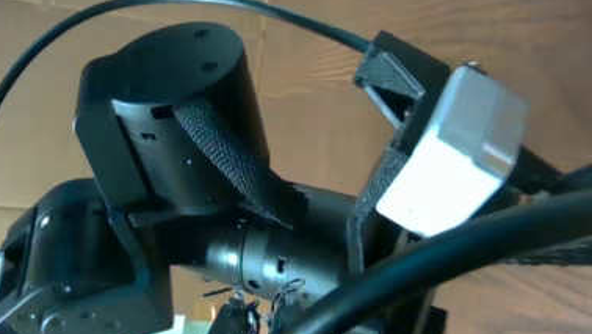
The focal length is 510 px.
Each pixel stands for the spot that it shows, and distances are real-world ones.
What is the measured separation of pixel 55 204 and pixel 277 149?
0.67 m

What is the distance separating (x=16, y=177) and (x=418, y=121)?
0.92 meters

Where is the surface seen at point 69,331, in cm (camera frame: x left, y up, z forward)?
(9.8, -7.1, 21.3)

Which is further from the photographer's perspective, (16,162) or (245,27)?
(245,27)

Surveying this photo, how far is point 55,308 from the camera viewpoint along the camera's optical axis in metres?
0.20

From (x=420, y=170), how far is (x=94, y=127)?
0.11 meters

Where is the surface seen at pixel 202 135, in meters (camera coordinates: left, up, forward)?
(0.032, 0.011, 0.173)

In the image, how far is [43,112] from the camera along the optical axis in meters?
0.89

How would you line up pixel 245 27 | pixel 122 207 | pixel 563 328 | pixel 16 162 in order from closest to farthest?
pixel 122 207 → pixel 563 328 → pixel 16 162 → pixel 245 27

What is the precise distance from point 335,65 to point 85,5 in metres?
0.51

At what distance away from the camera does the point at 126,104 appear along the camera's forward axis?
168mm

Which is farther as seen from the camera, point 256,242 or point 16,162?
point 16,162

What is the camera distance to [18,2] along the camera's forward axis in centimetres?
85.9

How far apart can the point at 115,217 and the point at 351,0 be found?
556 mm

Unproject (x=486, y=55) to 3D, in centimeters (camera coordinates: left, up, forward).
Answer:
(-15.5, 9.2, 43.2)

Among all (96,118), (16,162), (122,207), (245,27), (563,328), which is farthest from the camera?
(245,27)

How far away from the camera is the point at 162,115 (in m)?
0.17

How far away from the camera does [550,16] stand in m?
0.38

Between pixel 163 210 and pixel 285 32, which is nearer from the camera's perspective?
pixel 163 210

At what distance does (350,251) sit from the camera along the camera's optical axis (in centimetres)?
19.2

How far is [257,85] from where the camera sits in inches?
41.39

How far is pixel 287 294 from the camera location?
20.8cm

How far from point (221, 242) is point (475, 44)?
0.32 meters
